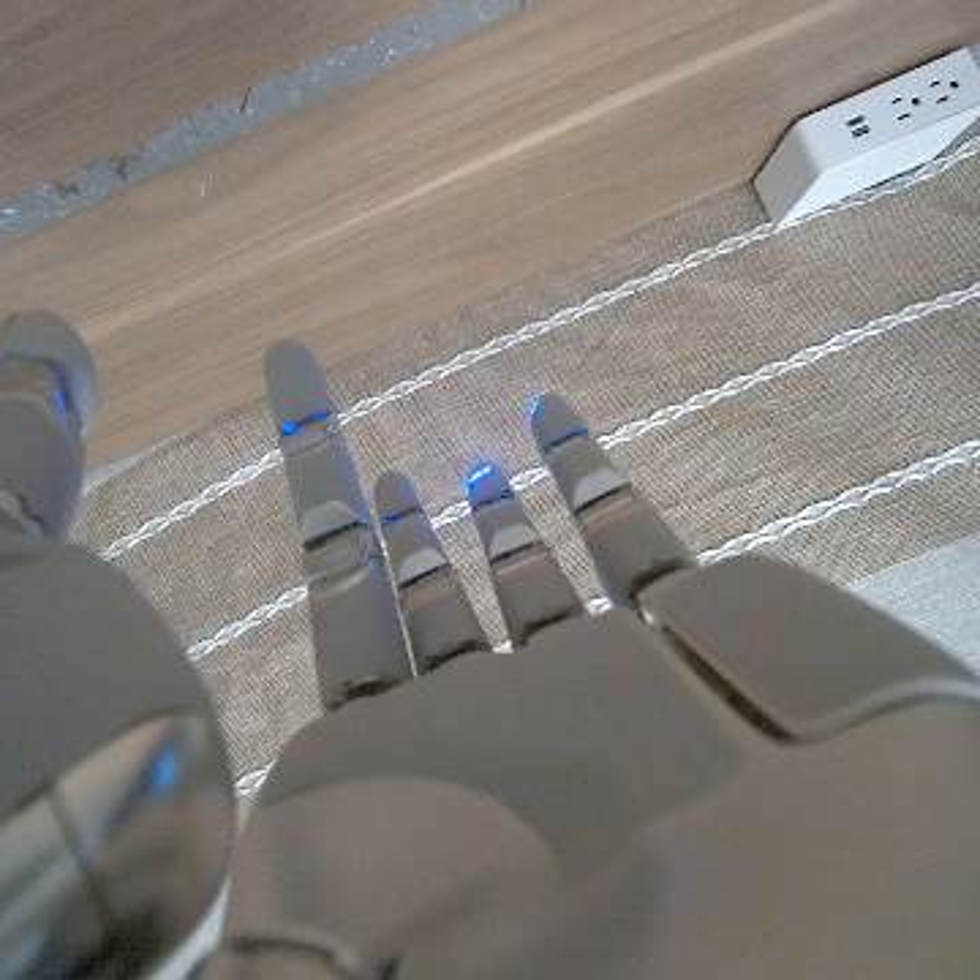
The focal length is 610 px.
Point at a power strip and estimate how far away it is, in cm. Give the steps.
Pixel: (877, 134)
Edge pixels: (855, 97), (890, 177)
Size in pixels = sqrt((890 - 855)^2 + (177 - 97)^2) = 87 px
True size: about 6.4 cm
Depth = focal length * true size / size in pixels = 610 * 6.4 / 87 = 44.9 cm
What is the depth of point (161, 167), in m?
0.262
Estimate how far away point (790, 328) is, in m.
0.465
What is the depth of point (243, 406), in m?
0.510
